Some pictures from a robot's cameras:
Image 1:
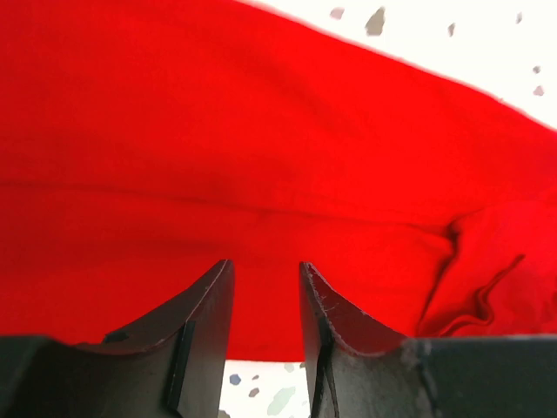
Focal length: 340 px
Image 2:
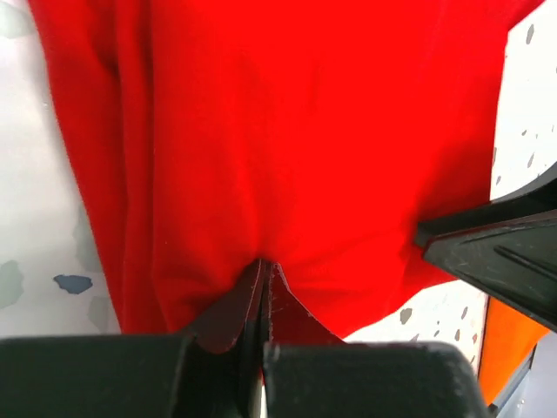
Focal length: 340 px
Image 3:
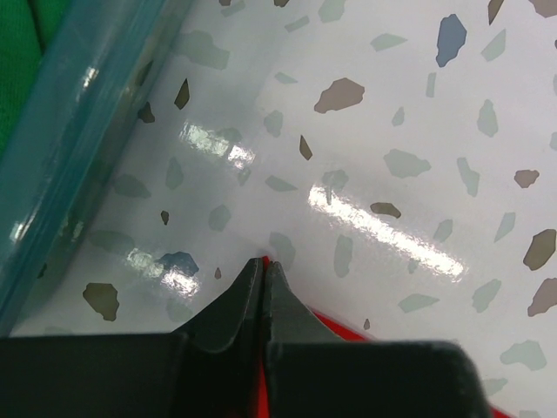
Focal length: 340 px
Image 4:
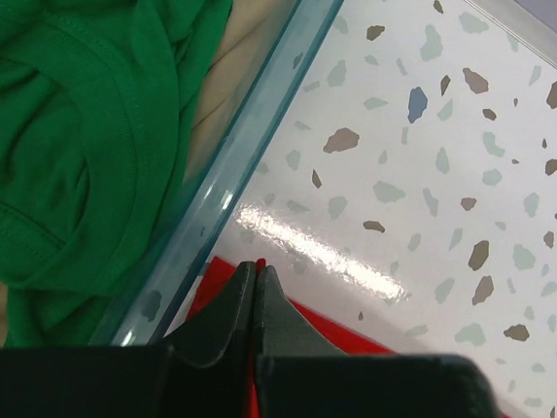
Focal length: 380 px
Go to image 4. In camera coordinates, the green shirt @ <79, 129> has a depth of fourteen centimetres.
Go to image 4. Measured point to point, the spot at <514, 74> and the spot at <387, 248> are fourteen centimetres apart.
